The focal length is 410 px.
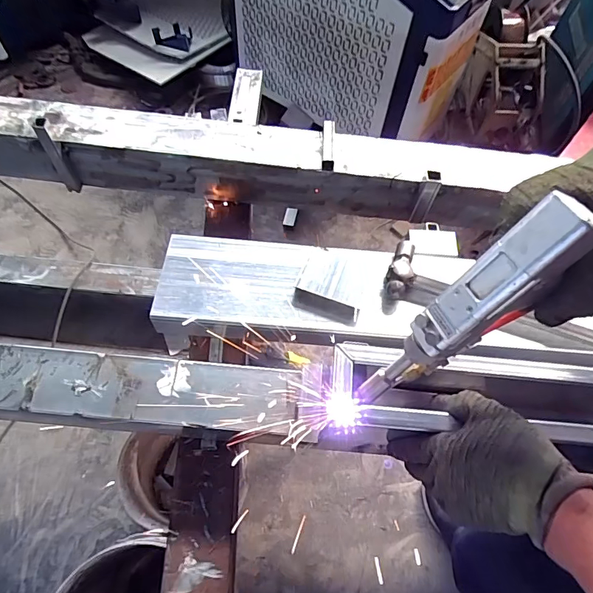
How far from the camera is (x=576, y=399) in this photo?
0.512 metres

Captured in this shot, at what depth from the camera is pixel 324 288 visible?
584 mm

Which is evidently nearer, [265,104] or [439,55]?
[439,55]

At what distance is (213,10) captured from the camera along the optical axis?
1.994 meters

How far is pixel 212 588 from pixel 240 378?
0.246m

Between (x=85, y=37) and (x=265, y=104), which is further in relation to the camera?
(x=85, y=37)

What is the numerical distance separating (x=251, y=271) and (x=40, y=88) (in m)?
1.740

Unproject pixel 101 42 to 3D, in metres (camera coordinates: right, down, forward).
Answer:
(-0.858, -1.118, 1.825)

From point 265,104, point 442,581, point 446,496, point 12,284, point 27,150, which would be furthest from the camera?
point 265,104

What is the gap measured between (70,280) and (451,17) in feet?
4.402

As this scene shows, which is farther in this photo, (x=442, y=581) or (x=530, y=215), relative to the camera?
(x=442, y=581)

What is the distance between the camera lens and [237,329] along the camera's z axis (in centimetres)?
58.3

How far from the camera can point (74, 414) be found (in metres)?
0.476

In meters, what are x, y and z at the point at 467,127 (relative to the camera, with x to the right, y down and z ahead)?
(0.705, -0.699, 1.714)

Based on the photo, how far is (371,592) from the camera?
1017 millimetres

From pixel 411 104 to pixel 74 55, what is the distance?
1.485m

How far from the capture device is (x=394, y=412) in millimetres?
399

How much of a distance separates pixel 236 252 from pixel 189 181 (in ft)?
0.613

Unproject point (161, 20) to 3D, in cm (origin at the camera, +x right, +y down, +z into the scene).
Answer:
(-60.4, -123.9, 186.2)

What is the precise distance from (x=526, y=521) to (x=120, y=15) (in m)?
2.346

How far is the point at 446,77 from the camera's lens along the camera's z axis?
1.453 metres

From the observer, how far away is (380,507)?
1.108 m

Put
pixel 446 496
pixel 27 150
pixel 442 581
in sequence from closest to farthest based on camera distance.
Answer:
pixel 446 496, pixel 27 150, pixel 442 581
